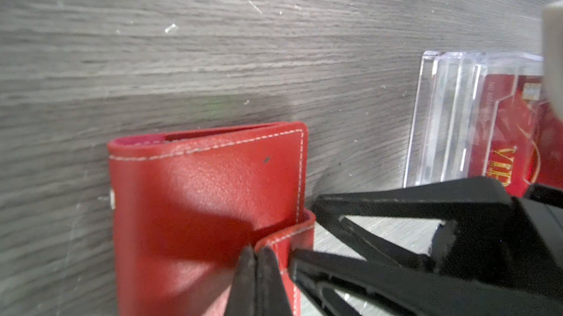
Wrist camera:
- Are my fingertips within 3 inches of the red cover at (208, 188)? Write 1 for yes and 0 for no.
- 1
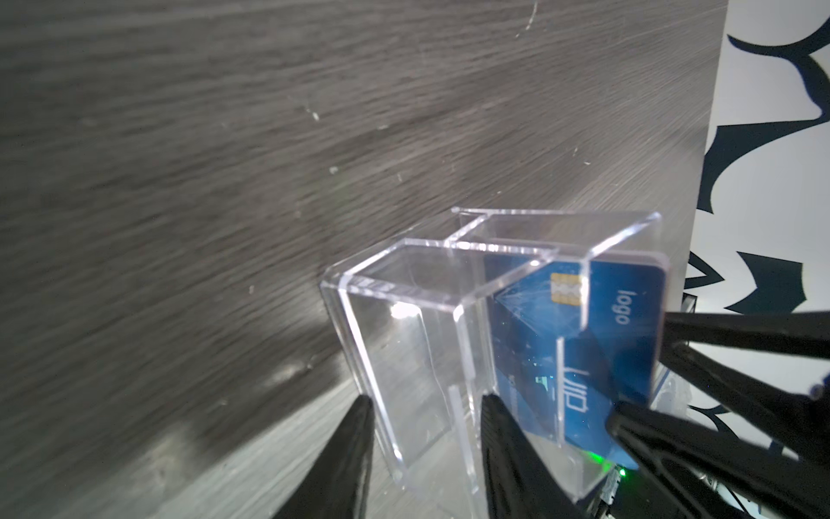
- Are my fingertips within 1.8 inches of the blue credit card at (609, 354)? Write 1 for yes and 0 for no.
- 0
